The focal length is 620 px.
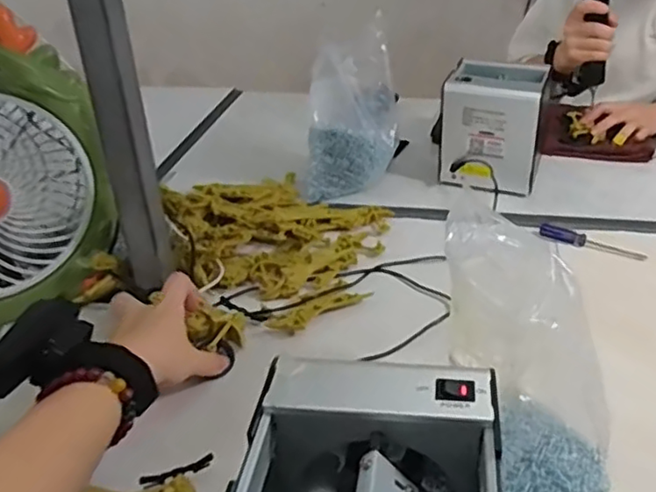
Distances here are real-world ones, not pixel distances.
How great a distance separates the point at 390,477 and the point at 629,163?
0.69 metres

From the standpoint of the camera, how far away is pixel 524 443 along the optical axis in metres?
0.45

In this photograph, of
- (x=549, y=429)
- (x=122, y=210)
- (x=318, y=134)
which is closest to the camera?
(x=549, y=429)

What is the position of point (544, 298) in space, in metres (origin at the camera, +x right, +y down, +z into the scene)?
(0.139, 0.033, 0.384)

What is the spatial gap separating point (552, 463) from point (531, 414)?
4.6 cm

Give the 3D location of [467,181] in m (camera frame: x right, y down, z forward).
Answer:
(0.184, -0.084, 0.781)

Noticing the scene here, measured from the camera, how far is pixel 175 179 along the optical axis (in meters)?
0.86

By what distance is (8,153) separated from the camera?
643 mm

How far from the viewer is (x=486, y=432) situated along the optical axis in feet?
1.05

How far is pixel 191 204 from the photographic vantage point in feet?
2.50

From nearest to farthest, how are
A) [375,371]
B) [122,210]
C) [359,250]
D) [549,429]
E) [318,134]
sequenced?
[375,371], [549,429], [122,210], [359,250], [318,134]

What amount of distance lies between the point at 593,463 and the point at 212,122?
77.4 centimetres

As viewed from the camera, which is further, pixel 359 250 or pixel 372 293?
pixel 359 250

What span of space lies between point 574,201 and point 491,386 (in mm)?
528

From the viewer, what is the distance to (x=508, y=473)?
0.43 meters

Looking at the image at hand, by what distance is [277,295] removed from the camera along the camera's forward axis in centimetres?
63.1

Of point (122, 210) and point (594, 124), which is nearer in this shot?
point (122, 210)

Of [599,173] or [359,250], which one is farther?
[599,173]

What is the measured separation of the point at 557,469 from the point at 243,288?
0.34 metres

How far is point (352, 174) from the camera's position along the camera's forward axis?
76.9cm

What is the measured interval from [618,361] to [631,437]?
6.5 centimetres

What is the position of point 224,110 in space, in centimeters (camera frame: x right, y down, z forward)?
(-17.0, -23.3, 105.0)

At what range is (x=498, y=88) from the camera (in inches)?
28.38
